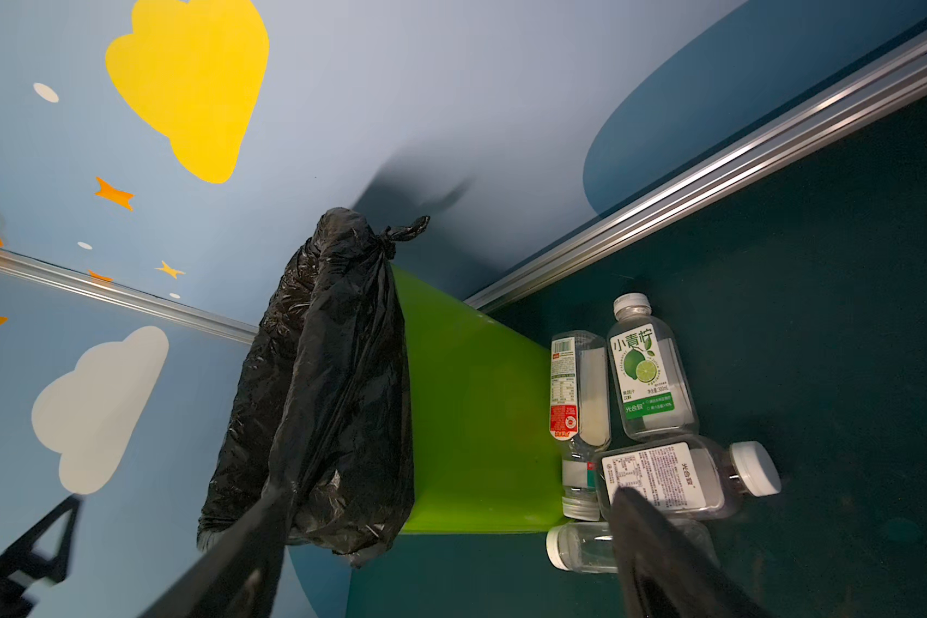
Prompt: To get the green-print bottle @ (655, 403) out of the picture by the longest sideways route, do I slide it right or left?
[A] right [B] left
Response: [B] left

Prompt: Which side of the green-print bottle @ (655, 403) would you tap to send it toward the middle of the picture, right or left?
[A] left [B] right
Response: [B] right

